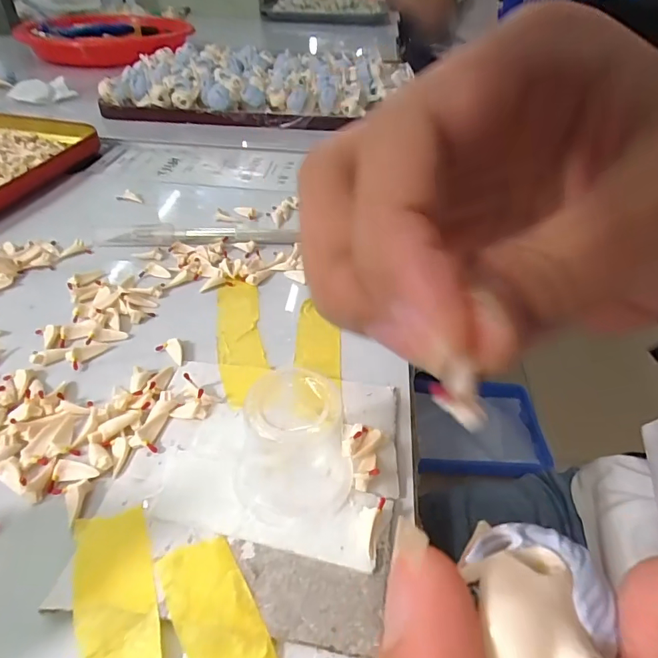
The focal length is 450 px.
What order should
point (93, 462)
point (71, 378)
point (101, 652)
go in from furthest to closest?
point (71, 378) → point (93, 462) → point (101, 652)

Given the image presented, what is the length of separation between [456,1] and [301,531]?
1.31m

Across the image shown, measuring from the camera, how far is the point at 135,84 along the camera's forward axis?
16.08 inches

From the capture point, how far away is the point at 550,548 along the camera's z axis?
64 mm

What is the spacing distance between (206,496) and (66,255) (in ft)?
0.58

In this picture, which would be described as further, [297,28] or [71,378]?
[297,28]

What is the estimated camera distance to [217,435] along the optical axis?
0.16m

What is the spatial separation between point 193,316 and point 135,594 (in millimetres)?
123

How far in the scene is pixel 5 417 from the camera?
166mm

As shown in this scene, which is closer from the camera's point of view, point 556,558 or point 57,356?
point 556,558

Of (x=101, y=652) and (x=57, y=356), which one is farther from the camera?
(x=57, y=356)

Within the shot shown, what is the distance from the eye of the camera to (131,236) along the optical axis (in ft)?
0.84

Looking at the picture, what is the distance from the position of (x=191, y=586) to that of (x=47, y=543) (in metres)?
0.05

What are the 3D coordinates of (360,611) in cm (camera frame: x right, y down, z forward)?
(0.8, 7.6, 12.2)

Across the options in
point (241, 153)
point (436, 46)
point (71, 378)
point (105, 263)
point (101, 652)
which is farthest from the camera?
point (436, 46)

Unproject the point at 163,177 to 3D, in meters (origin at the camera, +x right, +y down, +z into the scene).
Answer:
(-0.123, -0.112, 0.336)

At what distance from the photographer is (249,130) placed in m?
0.40

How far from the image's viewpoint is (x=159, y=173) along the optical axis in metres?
0.34

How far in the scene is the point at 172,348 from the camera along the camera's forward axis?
0.19m

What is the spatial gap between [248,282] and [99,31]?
0.56 meters

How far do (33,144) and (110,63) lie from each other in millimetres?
273

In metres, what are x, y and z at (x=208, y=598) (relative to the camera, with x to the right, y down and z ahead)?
(-0.032, 0.072, 0.121)

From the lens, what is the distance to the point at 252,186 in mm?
328
